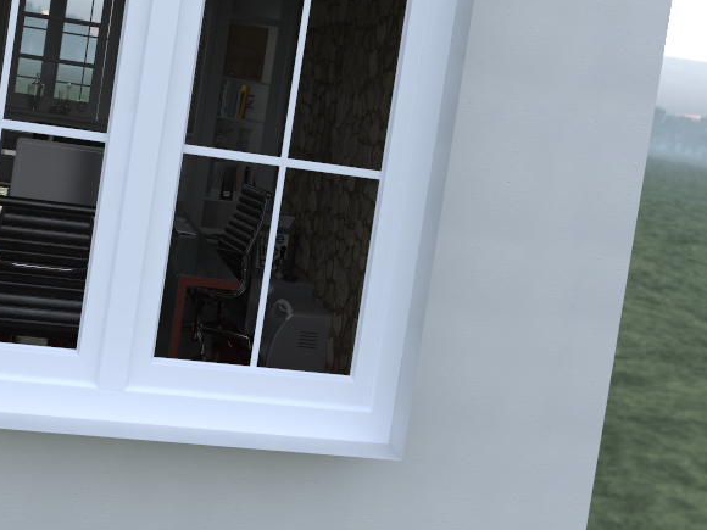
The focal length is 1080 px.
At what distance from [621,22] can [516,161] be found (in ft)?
1.67

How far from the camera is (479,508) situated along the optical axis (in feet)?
10.7

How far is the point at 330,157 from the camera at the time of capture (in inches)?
268

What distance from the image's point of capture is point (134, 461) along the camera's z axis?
2.98 metres

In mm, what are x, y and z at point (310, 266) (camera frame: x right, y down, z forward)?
(-281, 6, 7037)

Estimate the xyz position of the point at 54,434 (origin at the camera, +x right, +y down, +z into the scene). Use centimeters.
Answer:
(-80, 45, 291)

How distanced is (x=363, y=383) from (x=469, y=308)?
0.40 meters

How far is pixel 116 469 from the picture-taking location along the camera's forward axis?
2.97m

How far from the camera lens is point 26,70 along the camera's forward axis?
8.24 m

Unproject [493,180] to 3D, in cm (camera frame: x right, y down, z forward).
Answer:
(40, -24, 310)

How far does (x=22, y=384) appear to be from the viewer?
108 inches

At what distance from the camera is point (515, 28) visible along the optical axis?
3.04 meters

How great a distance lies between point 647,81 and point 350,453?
1.38m

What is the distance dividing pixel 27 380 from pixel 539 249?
1.47 m

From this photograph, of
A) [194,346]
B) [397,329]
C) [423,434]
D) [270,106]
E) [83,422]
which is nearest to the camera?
[83,422]

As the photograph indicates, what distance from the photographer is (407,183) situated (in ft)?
9.50

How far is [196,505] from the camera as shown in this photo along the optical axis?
3.05 metres

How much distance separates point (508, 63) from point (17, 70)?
606 cm

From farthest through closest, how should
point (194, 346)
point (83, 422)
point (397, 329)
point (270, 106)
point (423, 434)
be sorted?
point (270, 106) > point (194, 346) > point (423, 434) > point (397, 329) > point (83, 422)

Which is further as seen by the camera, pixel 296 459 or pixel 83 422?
pixel 296 459

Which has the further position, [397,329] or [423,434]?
[423,434]

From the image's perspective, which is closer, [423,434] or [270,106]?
[423,434]

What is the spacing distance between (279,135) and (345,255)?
251cm
